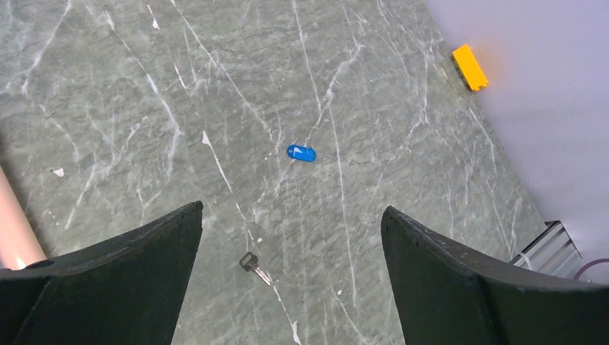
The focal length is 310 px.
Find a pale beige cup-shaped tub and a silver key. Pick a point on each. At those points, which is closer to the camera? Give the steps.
Pale beige cup-shaped tub: pixel (21, 253), depth: about 31.5 cm
Silver key: pixel (248, 261), depth: about 42.1 cm
Depths: 31.5 < 42.1
Closer to the camera: pale beige cup-shaped tub
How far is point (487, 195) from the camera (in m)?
0.632
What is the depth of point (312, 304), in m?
0.438
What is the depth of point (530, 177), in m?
0.703
